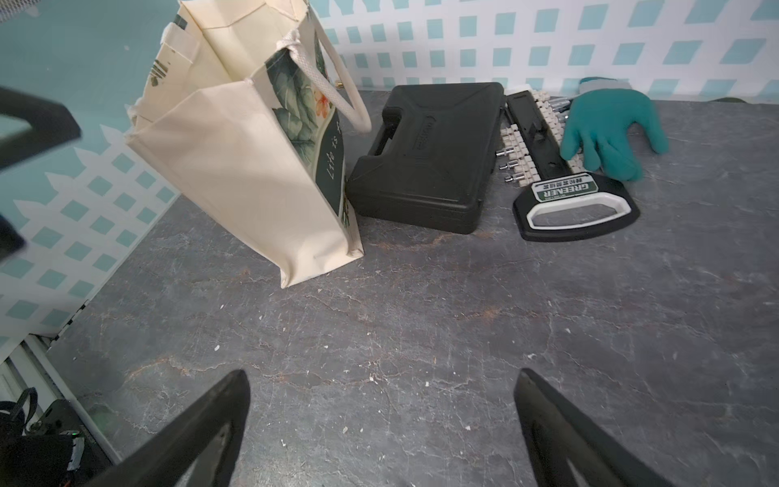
Tell me the sideways offset of the canvas bag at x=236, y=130 relative to the end effector. (in cm)

Maybe 13.8 centimetres left.

How far left or right of the fingertips is the black case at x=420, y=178? (in cm)

Just about 4.7 centimetres right.

need the TCP aimed at the canvas bag, camera frame up or down?

I'd say up.

What forward distance along the gripper's axis separates the fingertips from the canvas bag? (in cm)

Approx. 20.2 centimetres.

What is the remaining forward travel for the fingers to reach the black case? (in cm)

29.6 centimetres.

